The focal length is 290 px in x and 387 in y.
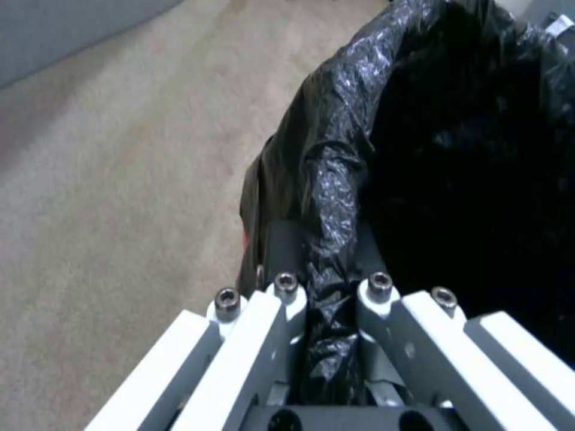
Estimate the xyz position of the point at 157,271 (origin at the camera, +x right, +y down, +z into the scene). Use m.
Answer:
(-0.199, 0.064, 0.444)

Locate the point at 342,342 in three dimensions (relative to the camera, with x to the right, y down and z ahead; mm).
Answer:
(16, 28, 86)

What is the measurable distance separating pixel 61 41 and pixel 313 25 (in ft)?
2.43

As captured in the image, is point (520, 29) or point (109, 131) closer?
point (520, 29)

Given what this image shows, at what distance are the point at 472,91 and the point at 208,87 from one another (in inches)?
24.02

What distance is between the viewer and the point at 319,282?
0.299 ft

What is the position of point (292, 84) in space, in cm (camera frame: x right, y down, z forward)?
(1.1, -27.0, 80.1)

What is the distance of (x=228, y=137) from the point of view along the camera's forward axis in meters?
0.62

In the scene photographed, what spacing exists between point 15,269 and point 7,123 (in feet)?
0.69

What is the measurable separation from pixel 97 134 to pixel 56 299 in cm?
23.8

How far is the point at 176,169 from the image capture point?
0.54 m

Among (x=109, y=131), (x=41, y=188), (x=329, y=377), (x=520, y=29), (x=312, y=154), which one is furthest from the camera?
(x=109, y=131)

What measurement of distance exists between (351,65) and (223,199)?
455mm

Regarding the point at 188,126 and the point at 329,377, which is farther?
the point at 188,126

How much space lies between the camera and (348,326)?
0.09 meters

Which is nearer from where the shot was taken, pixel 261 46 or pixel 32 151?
pixel 32 151

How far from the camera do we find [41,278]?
0.39m

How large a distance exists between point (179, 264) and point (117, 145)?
21.3 cm

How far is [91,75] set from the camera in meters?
0.57

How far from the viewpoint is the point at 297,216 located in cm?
11.5

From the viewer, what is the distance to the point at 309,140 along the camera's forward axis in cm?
10.9

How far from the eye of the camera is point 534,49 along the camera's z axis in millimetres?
149

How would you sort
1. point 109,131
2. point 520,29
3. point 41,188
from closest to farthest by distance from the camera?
point 520,29 → point 41,188 → point 109,131
